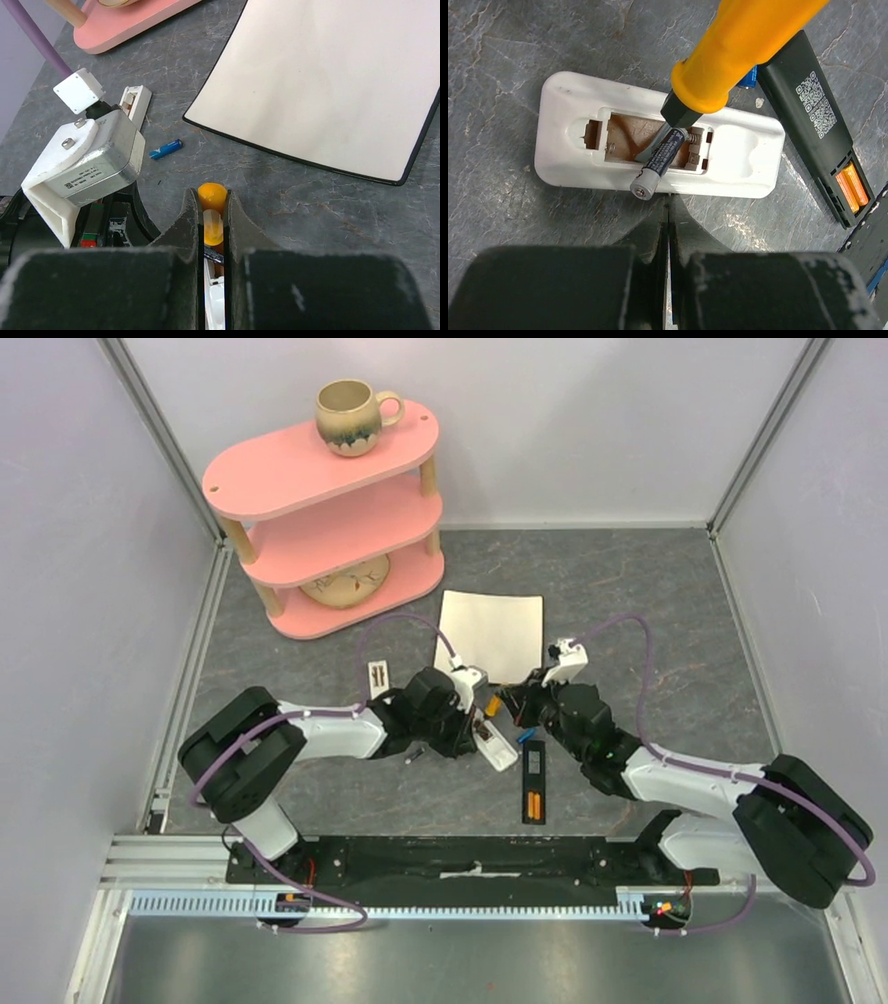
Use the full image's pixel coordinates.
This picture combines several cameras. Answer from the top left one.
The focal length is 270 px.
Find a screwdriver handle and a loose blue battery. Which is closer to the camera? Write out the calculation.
Screwdriver handle: pixel (212, 194), depth ≈ 13.3 cm
Loose blue battery: pixel (166, 149), depth ≈ 31.2 cm
Comparison: 13.3 < 31.2
Answer: screwdriver handle
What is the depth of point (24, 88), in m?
0.60
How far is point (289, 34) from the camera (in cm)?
28.3
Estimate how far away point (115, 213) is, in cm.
16.4
